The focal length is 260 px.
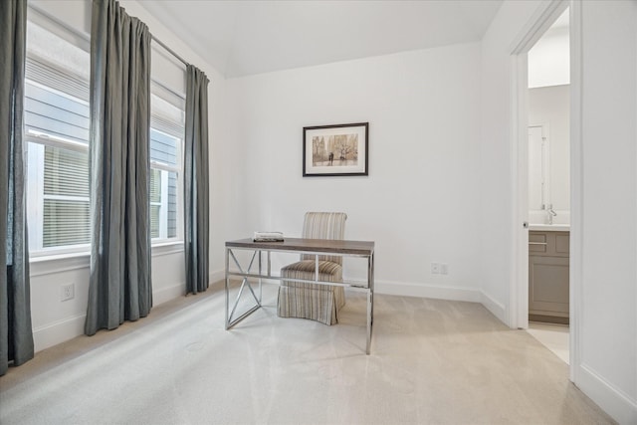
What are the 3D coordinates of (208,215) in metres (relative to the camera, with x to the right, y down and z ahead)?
(-1.34, 0.04, 3.21)

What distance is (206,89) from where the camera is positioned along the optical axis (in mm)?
3234

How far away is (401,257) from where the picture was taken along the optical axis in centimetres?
304

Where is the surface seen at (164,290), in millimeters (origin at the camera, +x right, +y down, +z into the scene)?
(-1589, 802, 2723)

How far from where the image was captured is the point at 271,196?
3.50 metres

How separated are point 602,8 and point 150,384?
2.97m

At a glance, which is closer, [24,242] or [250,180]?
[24,242]

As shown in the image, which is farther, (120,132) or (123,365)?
(120,132)

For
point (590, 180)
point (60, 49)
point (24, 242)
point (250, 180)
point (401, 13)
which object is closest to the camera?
point (590, 180)

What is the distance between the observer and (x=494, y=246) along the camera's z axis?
2.51 meters

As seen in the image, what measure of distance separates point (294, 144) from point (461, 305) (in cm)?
265

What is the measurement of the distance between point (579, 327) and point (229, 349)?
205cm

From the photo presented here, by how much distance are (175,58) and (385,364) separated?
11.4 feet

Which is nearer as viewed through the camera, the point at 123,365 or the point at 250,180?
the point at 123,365

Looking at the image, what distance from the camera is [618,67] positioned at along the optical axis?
47.1 inches

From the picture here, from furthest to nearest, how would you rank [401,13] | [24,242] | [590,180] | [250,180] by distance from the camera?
[250,180] > [401,13] > [24,242] > [590,180]

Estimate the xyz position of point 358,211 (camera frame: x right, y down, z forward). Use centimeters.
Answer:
(49, -1, 318)

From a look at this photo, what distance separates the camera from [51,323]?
181 cm

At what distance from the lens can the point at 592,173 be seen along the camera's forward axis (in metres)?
1.33

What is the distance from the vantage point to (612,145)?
4.02 feet

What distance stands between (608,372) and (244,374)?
1805 millimetres

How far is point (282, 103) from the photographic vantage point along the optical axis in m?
3.46

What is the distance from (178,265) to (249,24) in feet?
9.60
